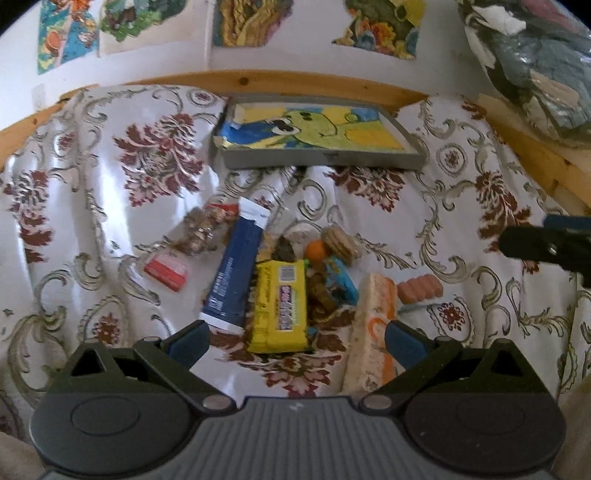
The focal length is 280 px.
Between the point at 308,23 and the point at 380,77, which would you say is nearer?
the point at 308,23

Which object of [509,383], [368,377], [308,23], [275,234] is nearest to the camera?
[509,383]

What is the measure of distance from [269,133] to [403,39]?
0.473 m

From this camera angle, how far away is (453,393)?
56 mm

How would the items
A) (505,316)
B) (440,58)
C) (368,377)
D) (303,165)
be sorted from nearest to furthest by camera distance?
1. (368,377)
2. (505,316)
3. (303,165)
4. (440,58)

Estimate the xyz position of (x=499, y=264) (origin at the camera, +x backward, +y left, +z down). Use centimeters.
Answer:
(-27.2, -24.9, 1.1)

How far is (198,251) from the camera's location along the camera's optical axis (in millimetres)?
288

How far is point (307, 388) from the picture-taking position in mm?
191

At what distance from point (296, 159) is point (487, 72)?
21.70 inches

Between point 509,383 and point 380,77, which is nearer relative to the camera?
point 509,383

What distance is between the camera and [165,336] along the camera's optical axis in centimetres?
20.0

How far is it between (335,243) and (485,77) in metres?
0.818

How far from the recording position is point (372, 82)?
53.5 centimetres

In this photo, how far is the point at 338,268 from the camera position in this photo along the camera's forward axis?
305 millimetres

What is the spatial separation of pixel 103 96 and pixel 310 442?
550 millimetres

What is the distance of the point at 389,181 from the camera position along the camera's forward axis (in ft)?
1.342

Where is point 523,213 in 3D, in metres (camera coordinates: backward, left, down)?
(-0.319, -0.356, -0.068)

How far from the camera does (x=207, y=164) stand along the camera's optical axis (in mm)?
399

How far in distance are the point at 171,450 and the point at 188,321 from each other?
0.700 feet

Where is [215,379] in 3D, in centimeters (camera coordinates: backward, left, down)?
(-18.1, 6.1, 9.0)

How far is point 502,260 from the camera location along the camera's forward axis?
0.272 m

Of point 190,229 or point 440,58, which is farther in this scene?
point 440,58

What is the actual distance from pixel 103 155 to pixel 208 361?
1.003ft
